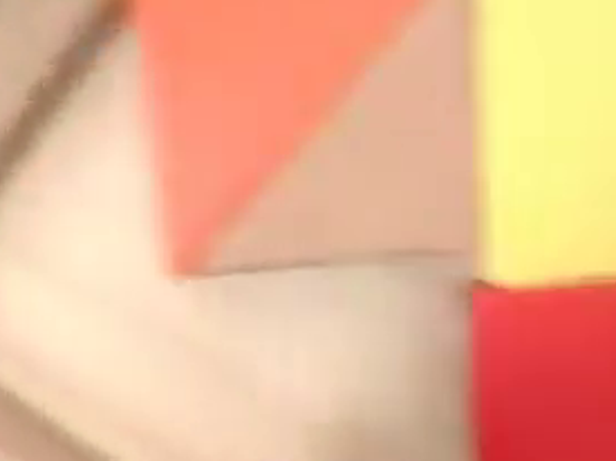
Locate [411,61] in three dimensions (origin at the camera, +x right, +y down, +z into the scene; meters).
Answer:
(0.012, -0.019, 0.118)

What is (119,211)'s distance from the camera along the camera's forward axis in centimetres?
13.0

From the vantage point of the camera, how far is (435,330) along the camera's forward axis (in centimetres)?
13.0

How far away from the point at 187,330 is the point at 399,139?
37 mm

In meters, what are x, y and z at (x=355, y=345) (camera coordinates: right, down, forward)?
(0.006, 0.015, 0.130)

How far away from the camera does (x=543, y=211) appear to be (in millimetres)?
119

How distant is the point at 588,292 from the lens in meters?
0.12

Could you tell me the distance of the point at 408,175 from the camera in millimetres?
121

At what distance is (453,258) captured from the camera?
0.13 m

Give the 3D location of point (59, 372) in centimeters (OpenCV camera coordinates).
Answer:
(-3.2, 1.9, 13.3)

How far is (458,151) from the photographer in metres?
0.12

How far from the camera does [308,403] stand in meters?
0.13

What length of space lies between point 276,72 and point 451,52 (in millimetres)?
20

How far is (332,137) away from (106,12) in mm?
29

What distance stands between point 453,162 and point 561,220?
14 mm

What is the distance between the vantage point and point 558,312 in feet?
0.40

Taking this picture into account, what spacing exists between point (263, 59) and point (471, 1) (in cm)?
2.4

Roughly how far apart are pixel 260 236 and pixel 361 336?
19mm
